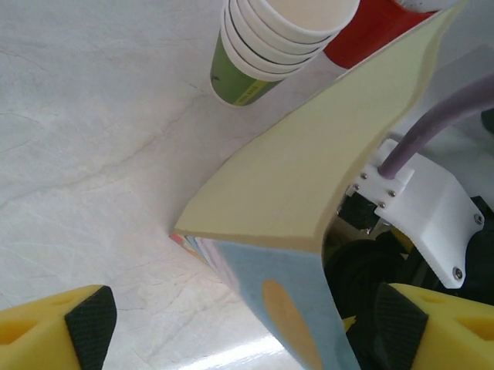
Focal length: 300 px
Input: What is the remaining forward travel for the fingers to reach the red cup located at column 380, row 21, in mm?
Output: ~310 millimetres
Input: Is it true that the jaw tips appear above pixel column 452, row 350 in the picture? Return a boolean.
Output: true
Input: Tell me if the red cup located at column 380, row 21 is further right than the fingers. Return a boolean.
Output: true
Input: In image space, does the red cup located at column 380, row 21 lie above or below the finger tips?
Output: above
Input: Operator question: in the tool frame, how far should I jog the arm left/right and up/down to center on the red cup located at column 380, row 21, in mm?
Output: right 152 millimetres, then up 91 millimetres
